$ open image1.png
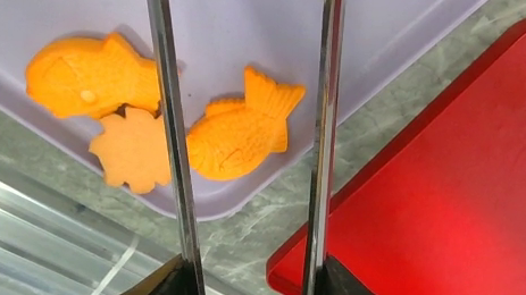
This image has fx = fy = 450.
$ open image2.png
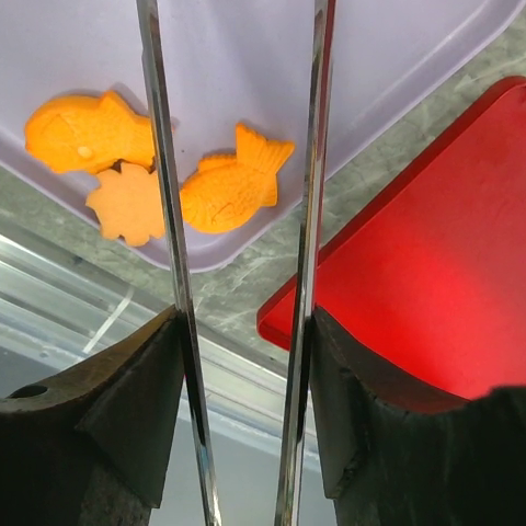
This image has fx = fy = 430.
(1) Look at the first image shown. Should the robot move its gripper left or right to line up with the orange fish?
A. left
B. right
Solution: A
